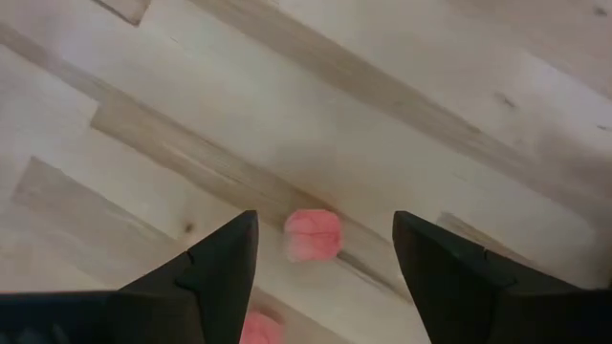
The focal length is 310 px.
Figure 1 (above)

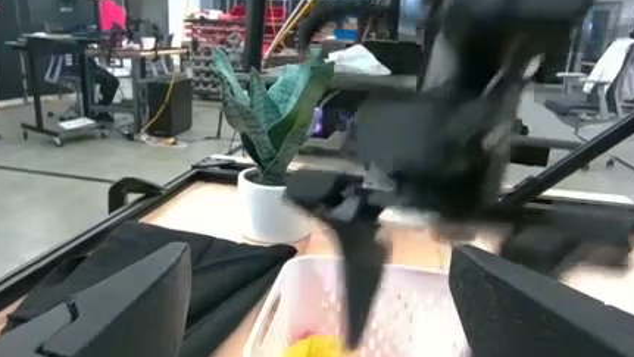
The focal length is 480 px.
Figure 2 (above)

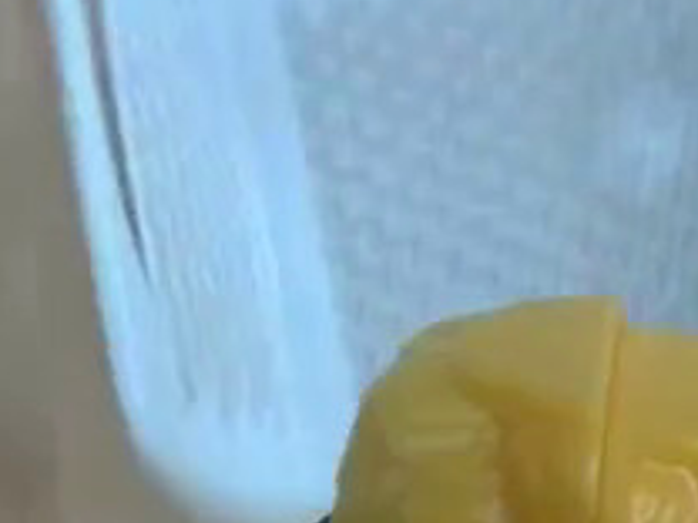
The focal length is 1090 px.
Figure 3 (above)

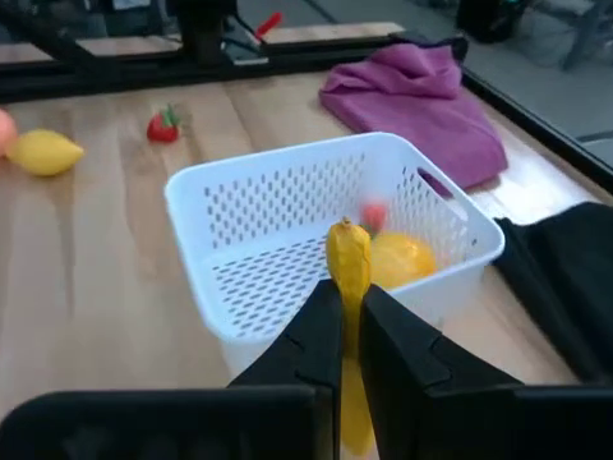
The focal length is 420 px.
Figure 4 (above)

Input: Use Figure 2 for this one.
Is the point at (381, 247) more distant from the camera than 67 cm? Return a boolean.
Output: false
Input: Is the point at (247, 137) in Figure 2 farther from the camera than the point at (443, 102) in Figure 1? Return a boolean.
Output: true
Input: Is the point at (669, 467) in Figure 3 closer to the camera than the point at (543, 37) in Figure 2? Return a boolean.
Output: true
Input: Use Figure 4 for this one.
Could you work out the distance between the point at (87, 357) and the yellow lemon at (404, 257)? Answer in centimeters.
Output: 23.4 cm
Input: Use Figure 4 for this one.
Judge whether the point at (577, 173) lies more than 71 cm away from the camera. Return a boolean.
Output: false
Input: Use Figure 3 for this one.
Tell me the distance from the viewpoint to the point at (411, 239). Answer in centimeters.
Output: 24.2 cm
